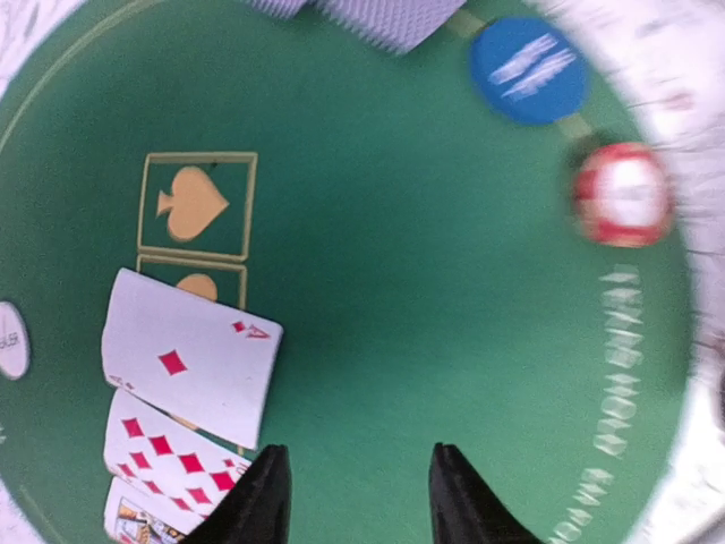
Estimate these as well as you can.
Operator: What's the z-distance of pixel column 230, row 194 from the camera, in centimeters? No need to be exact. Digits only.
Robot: 15
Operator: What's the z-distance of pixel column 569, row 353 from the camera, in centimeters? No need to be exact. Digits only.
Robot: 14
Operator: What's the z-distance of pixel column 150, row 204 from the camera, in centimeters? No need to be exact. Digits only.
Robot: 16
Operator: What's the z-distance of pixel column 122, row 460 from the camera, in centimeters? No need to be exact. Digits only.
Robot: 16
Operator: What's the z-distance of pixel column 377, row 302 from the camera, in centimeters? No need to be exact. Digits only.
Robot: 15
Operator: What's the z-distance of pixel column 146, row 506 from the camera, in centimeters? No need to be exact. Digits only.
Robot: 16
